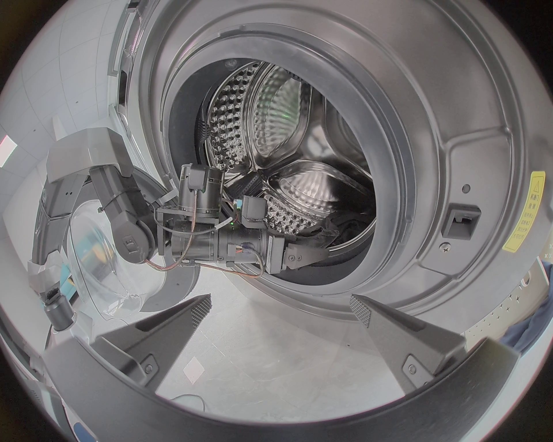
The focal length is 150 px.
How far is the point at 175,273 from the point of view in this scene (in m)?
0.314

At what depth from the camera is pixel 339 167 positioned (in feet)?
1.129

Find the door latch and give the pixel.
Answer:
(461, 221)

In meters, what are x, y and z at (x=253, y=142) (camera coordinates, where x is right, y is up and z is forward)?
(-0.078, 0.262, 0.465)

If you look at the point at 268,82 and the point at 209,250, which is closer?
the point at 209,250

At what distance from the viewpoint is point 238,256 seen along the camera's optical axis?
0.571ft

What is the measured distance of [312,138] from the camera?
12.88 inches

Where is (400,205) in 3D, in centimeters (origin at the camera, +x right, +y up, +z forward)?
(6.9, 0.8, 6.9)

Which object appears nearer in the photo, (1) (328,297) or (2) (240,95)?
(1) (328,297)

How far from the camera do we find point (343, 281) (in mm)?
144

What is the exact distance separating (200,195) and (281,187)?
1.260 ft

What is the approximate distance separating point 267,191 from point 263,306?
42.8 cm

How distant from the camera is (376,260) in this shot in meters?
0.101

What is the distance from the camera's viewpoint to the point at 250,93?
13.28 inches

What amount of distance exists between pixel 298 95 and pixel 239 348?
780mm

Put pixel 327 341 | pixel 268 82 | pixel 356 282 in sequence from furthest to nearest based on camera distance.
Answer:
pixel 327 341 → pixel 268 82 → pixel 356 282

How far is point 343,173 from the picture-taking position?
0.350 meters

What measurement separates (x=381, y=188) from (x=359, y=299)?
0.070 metres
